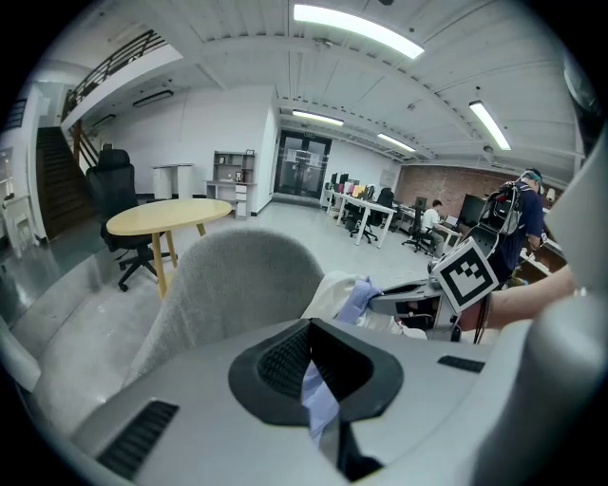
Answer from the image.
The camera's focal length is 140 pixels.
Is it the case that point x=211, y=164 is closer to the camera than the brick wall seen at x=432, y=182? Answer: yep
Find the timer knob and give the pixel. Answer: not visible
